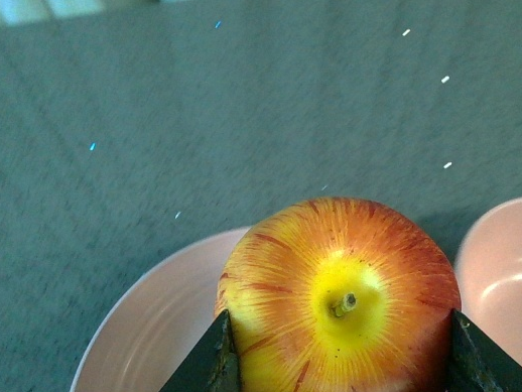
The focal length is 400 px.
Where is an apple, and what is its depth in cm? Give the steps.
Pixel: (340, 295)
Edge pixels: (236, 350), (457, 294)
Span in the image = sqrt((457 - 236)^2 + (350 - 294)^2) = 228 px
True span ≈ 5.4 cm
Depth = focal length * true span / span in the image = 400 * 5.4 / 228 = 9.5 cm
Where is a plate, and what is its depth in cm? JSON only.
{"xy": [162, 315], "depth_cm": 23.0}
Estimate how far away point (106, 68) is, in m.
0.371
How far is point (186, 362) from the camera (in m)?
0.077
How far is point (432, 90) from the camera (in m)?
0.370
